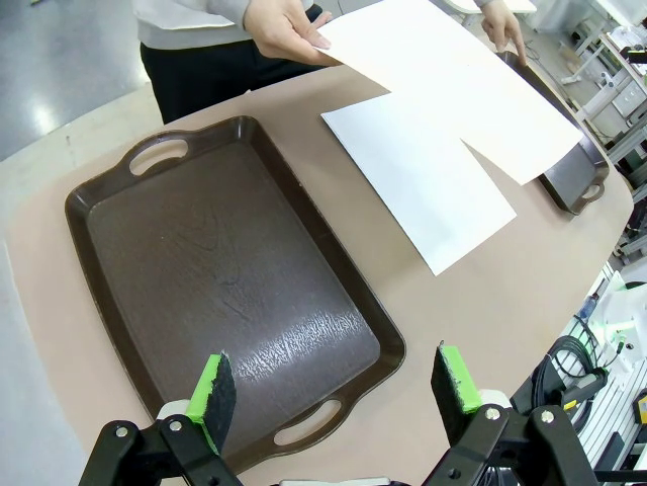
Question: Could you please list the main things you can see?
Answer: I can see brown trays, white sheets of paper, a table, a person's hands, black cables and the gripper's jaws.

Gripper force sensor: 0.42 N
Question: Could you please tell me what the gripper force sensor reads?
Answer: The gripper force sensor reads 0.42 N.

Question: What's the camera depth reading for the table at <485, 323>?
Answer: 18.6 in.

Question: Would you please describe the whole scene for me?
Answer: A person in a light grey top and dark trousers stands at a tan table, holding a white sheet above it. An empty brown tray with handles lies in front of the gripper, and another dark tray is partly hidden behind the paper. Cables and other equipment can be seen in the background on the right.

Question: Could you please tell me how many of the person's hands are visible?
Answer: Two of the person's hands are visible.

